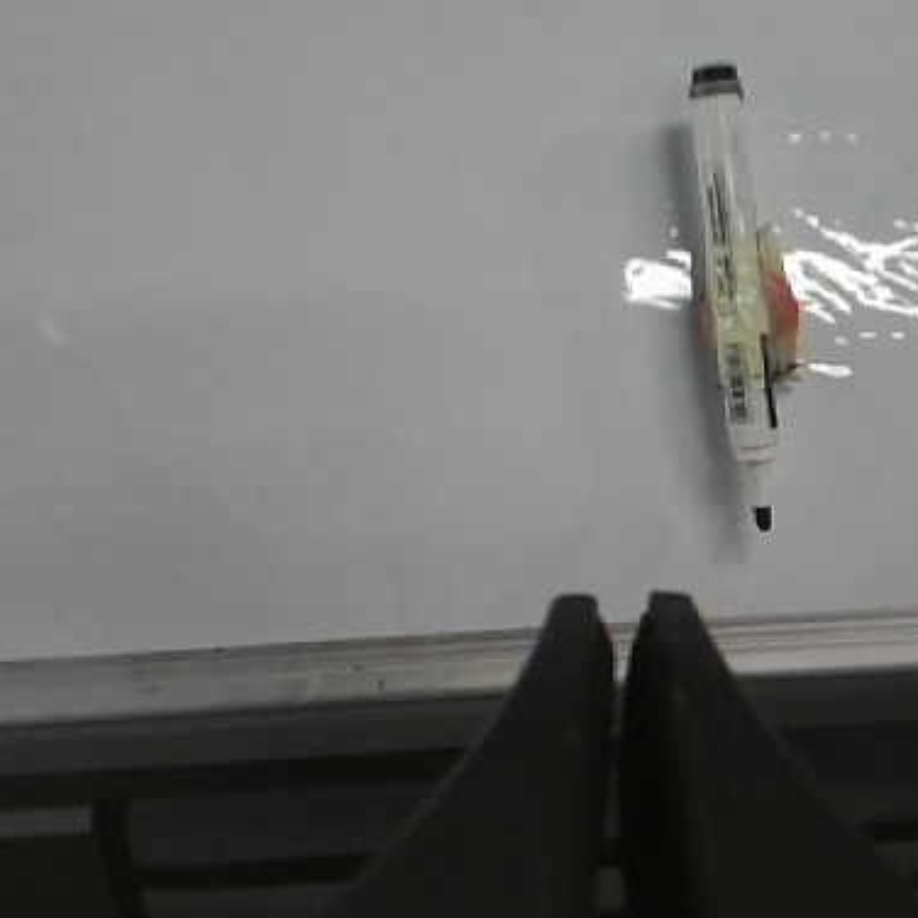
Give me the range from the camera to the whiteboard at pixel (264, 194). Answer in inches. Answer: 14.0 in.
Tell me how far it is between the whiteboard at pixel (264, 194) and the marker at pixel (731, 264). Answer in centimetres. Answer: 13.9 cm.
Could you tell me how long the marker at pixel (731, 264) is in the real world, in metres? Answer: 0.133 m.
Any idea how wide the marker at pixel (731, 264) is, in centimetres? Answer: 1.7 cm.
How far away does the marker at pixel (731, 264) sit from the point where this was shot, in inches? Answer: 13.4 in.
